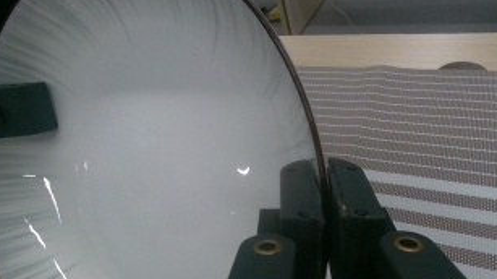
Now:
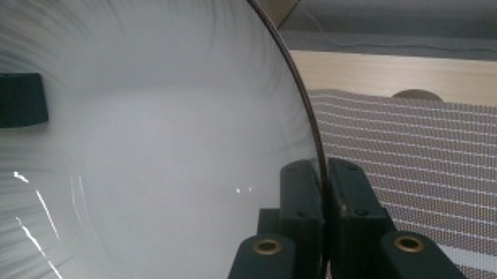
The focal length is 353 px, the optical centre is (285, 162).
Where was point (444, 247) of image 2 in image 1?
[496, 189]
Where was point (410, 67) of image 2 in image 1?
[453, 42]
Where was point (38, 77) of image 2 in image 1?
moved
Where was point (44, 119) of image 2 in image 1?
moved
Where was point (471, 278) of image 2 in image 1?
out of view
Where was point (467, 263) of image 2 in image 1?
out of view
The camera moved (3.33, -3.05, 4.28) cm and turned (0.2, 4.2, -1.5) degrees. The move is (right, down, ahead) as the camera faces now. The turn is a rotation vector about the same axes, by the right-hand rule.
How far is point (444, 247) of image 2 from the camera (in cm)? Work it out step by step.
Same point in image 1: (496, 189)
Lens distortion: small
Corrected for the turn = (496, 189) rotated by (-0.2, -4.2, 1.5) degrees = (462, 194)
Disparity in y = 194 − 247 = -53 px
Pixels from centre = 194 − 162 = 32 px
Depth = (focal length × move down − pixels from centre × move ahead) ÷ disparity = (353 × (-3.05) − 32 × 4.28) ÷ (-53) = (-1076.65 − 136.96) ÷ (-53) = -1213.61 ÷ (-53) = 22.9 cm
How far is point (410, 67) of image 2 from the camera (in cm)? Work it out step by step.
Same point in image 1: (453, 42)
Lens distortion: small
Corrected for the turn = (453, 42) rotated by (-0.2, -4.2, 1.5) degrees = (425, 51)
Disparity in y = 51 − 67 = -16 px
Pixels from centre = 51 − 162 = -111 px
Depth = (focal length × move down − pixels from centre × move ahead) ÷ disparity = (353 × (-3.05) − (-111) × 4.28) ÷ (-16) = (-1076.65 − (-475.08)) ÷ (-16) = -601.57 ÷ (-16) = 37.6 cm
